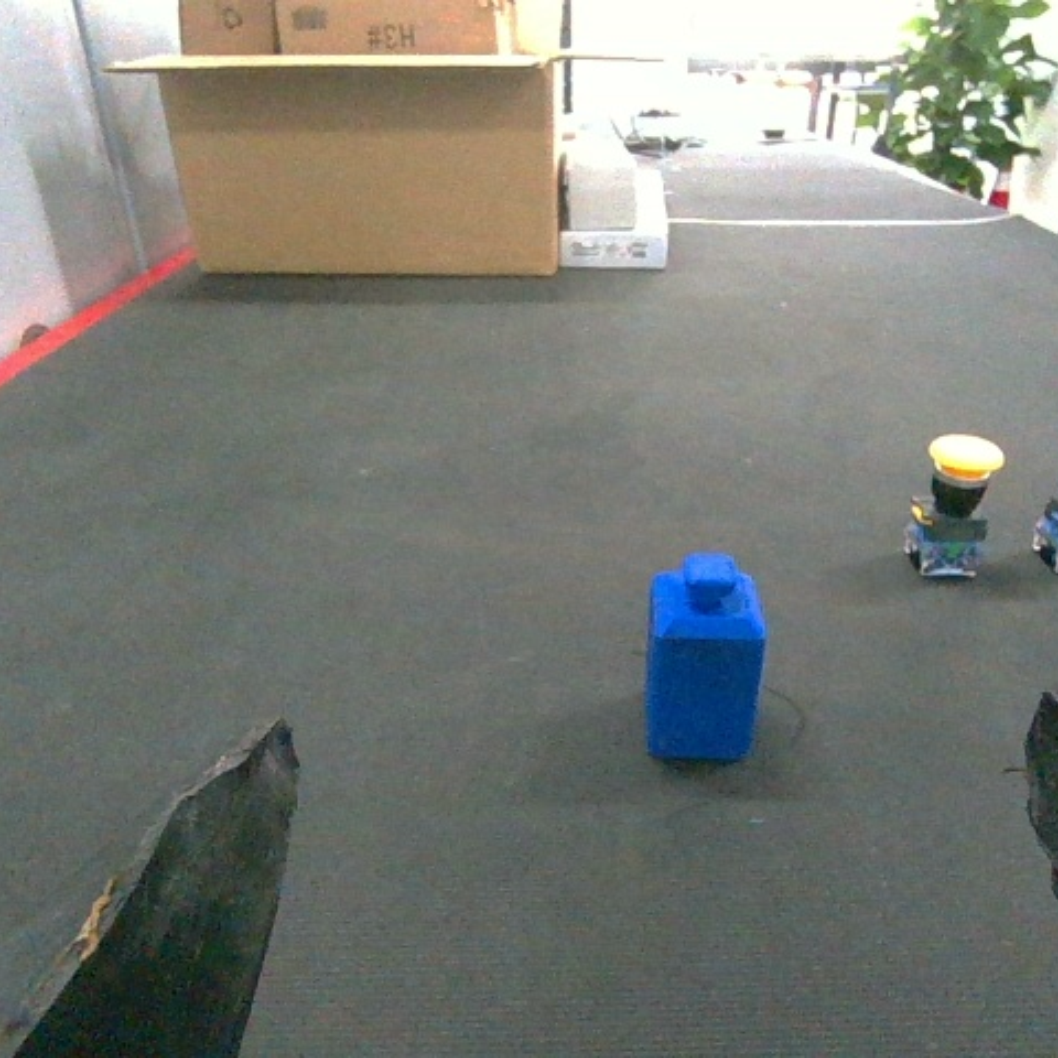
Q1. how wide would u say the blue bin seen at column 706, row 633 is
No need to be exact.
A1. Roughly 2 inches

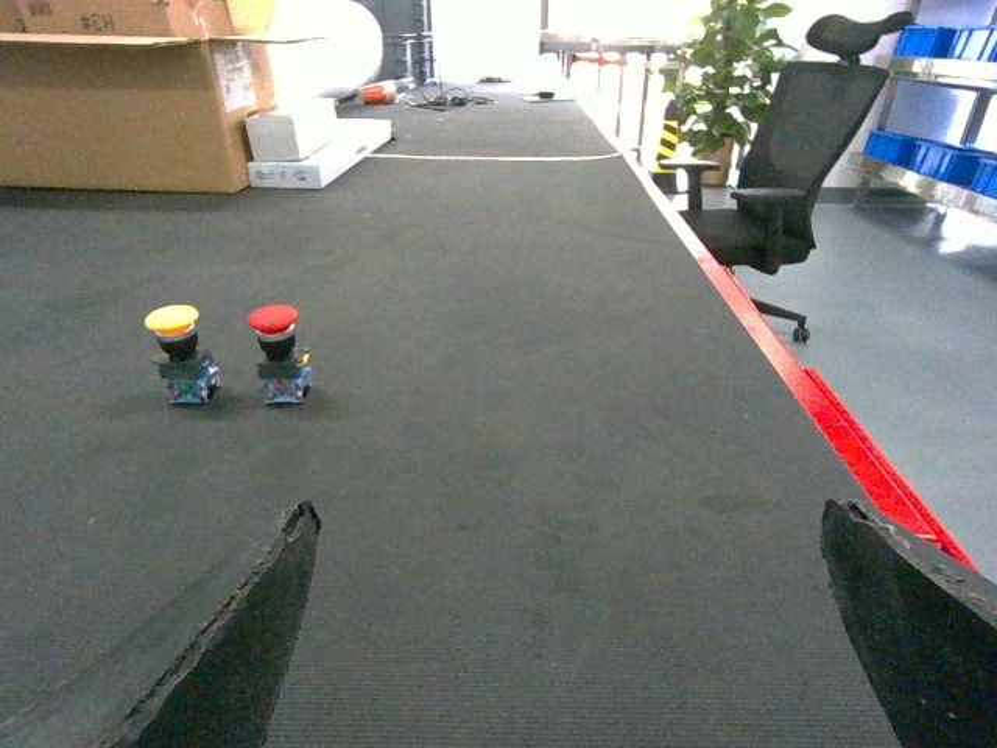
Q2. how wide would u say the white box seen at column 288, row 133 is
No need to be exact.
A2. Roughly 3 inches

